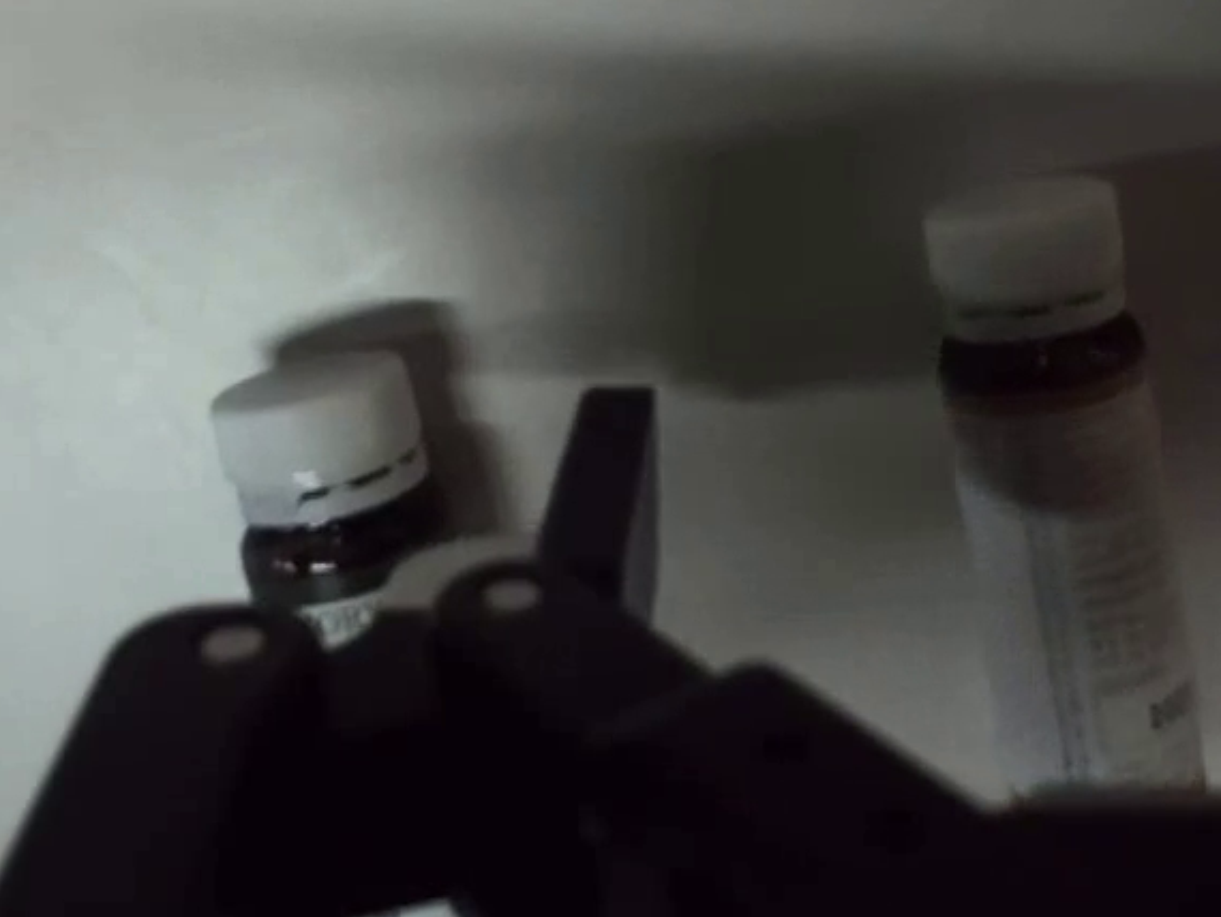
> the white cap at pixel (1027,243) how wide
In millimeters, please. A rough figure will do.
21 millimeters.
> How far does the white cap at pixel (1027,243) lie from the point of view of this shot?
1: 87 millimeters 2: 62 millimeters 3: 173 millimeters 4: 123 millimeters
3
